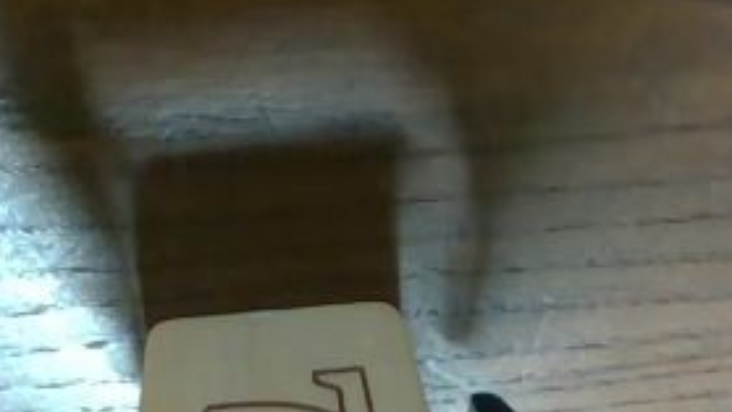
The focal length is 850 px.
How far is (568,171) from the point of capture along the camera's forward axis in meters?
0.095

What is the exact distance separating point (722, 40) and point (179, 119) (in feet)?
0.184

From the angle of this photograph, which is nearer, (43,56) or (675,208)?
(43,56)

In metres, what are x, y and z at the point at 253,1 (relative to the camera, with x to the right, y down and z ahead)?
(-0.011, -0.020, 0.080)

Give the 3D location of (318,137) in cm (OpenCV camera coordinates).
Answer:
(-0.5, -0.7, 8.9)

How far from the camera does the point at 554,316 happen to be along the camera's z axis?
0.348 feet

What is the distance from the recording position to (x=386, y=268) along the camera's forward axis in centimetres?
9.9

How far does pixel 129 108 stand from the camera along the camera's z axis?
8.4 centimetres

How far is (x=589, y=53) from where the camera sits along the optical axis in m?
0.089

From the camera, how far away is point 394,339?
3.73 inches

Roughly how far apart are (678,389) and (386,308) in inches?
1.71

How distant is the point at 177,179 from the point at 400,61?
2.6 centimetres

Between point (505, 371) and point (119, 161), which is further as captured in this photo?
point (505, 371)

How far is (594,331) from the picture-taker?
108 mm

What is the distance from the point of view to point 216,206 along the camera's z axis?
91 millimetres

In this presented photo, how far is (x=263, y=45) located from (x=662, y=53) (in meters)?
0.041

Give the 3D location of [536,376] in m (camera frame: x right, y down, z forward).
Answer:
(0.021, 0.021, 0.111)

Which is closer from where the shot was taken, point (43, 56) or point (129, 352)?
point (43, 56)

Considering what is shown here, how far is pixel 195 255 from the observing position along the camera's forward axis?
94 mm
